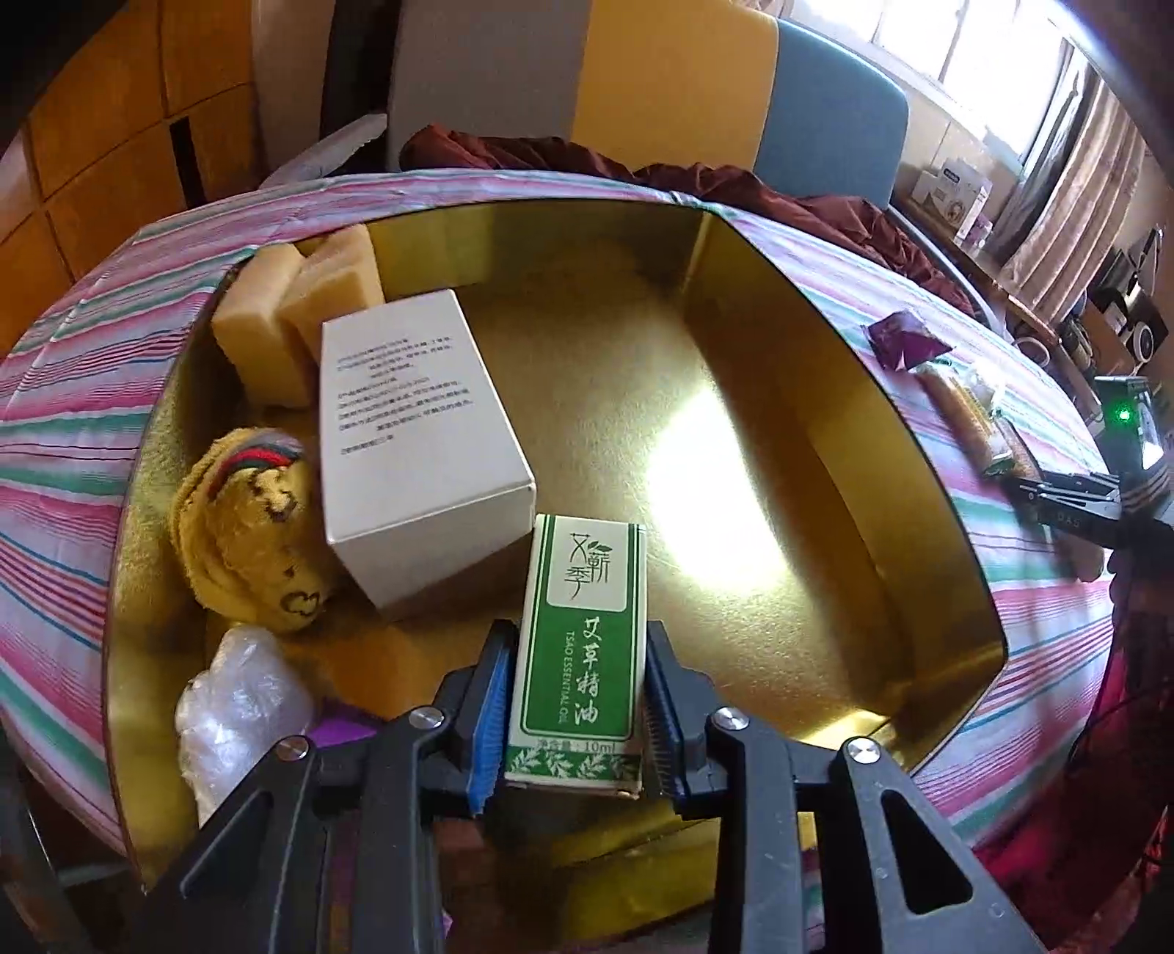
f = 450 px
| camera depth of the green oil box | 9.7 cm. |
| closer to camera (the white carton vs the gold tin) | The white carton. |
| measured distance the green oil box at pixel (578, 646) to the white carton at pixel (419, 448) | 6.0 cm. |
| width (the green oil box) | 2.8 cm. |
